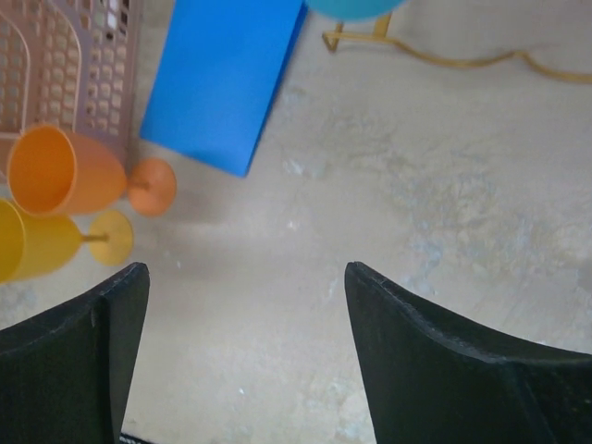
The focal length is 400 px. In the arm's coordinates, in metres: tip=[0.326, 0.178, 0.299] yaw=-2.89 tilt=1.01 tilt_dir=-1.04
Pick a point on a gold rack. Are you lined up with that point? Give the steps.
Gold rack: at (334, 36)
Spot straight below the gripper: (360, 257)
Gap right in the picture: about -0.021 m
Gap up in the picture: about 0.233 m
Picture right, in the arm's axes = (cos(yaw), sin(yaw)) = (cos(-2.89), sin(-2.89)) = (-0.969, -0.249)
Picture up, in the arm's axes = (-sin(yaw), cos(yaw)) = (0.249, -0.969)
Move = gap right * picture right + gap up * picture up = -0.021 * (-0.969, -0.249) + 0.233 * (0.249, -0.969) = (0.078, -0.221) m
New position = tip + move = (0.326, 0.178) + (0.078, -0.221) = (0.404, -0.043) m
Length of the move = sqrt(0.078^2 + (-0.221)^2) = 0.234 m
Lined up (within 0.02 m)? 0.234 >= 0.02, so no
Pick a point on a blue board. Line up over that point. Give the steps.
Blue board: at (230, 37)
Spot straight below the gripper: (360, 257)
Gap right in the picture: about -0.135 m
Gap up in the picture: about 0.249 m
Picture right, in the arm's axes = (cos(yaw), sin(yaw)) = (cos(-2.89), sin(-2.89)) = (-0.969, -0.249)
Picture up, in the arm's axes = (-sin(yaw), cos(yaw)) = (0.249, -0.969)
Move = gap right * picture right + gap up * picture up = -0.135 * (-0.969, -0.249) + 0.249 * (0.249, -0.969) = (0.193, -0.208) m
New position = tip + move = (0.326, 0.178) + (0.193, -0.208) = (0.519, -0.030) m
Length of the move = sqrt(0.193^2 + (-0.208)^2) = 0.284 m
Already lined up (within 0.02 m)? 0.284 >= 0.02, so no
